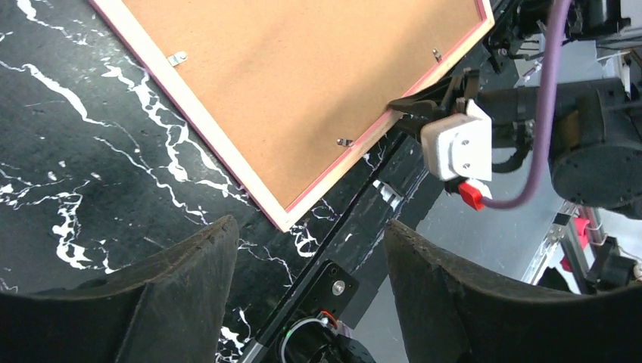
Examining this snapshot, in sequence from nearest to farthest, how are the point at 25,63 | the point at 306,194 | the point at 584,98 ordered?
the point at 25,63
the point at 584,98
the point at 306,194

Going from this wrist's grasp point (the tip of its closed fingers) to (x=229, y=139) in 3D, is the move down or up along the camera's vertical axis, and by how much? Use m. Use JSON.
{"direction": "up", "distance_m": 0.061}

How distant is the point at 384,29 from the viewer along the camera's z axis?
0.386 m

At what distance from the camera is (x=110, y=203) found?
0.274 m

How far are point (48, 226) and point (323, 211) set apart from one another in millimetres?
261

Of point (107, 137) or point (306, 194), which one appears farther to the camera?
point (306, 194)

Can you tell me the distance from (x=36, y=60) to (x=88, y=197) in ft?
0.347

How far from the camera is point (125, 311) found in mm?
63

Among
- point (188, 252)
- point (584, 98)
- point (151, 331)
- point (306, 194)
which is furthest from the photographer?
point (306, 194)

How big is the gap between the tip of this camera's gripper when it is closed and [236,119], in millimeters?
194

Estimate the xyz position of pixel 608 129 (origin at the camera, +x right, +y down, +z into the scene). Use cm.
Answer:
(20.1, -3.8, 22.1)

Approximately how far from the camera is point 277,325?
388 millimetres

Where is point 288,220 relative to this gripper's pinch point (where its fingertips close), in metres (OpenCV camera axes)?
(-0.026, 0.020, 0.200)

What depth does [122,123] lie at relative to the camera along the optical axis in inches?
10.61

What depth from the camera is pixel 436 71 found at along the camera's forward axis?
1.418 feet

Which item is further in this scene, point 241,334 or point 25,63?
point 241,334

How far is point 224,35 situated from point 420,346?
0.289m

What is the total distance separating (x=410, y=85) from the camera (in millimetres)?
424

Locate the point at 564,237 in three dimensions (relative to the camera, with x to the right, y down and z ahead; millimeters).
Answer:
(602, 127, 781)

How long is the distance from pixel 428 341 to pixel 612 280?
108.3 centimetres

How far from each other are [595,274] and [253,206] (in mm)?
997

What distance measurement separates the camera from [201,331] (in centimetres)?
10.4

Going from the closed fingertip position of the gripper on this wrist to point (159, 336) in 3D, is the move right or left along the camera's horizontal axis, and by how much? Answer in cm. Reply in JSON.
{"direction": "left", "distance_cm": 3.4}

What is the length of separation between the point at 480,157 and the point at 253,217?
0.729 ft

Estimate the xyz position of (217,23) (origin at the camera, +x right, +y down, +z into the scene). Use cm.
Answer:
(-8.6, -14.2, 28.7)

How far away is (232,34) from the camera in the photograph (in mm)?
295

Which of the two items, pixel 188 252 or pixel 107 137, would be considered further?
pixel 107 137
